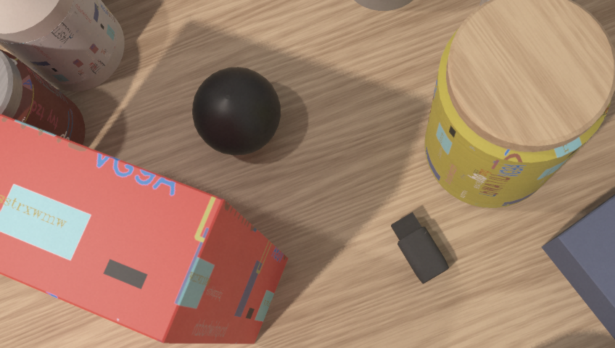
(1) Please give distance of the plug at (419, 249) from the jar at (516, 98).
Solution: 5.7 inches
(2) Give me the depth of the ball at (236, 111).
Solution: 17.6 inches
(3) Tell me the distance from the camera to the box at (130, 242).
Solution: 11.2 inches
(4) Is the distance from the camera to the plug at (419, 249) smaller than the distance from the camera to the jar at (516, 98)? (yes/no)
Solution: No
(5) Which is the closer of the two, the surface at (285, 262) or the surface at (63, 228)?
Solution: The surface at (63, 228)
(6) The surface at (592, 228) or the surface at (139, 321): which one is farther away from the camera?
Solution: The surface at (592, 228)
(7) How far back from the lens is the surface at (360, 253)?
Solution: 18.7 inches
